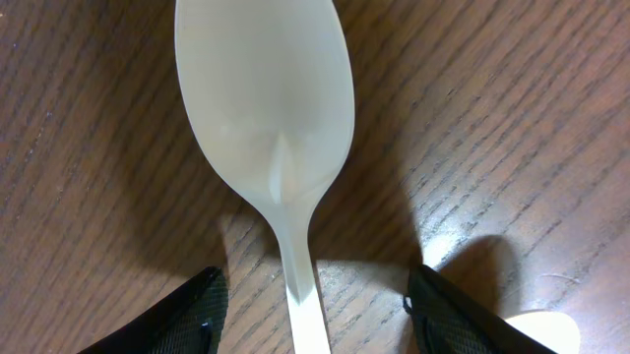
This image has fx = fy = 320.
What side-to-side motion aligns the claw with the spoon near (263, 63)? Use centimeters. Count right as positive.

-1.1

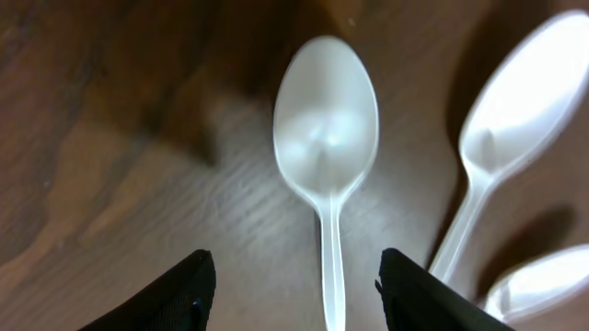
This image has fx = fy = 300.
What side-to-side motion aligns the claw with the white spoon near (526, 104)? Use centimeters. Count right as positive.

9.2

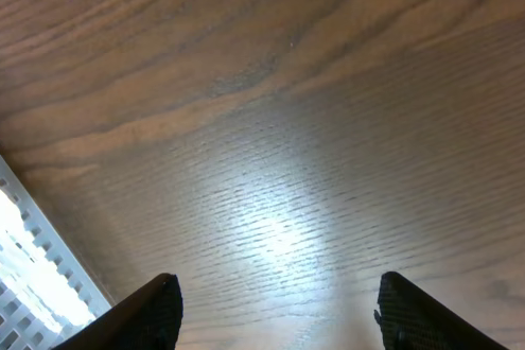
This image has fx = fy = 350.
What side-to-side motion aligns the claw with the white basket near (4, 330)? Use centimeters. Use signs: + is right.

-16.2

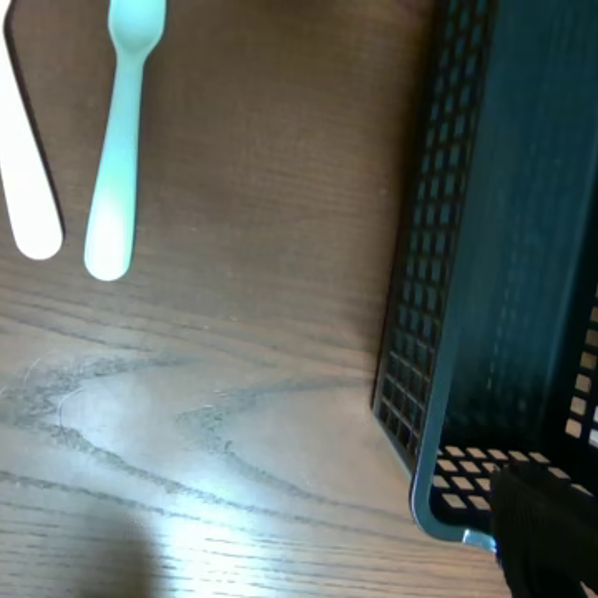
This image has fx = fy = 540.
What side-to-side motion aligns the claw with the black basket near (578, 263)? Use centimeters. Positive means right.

18.6

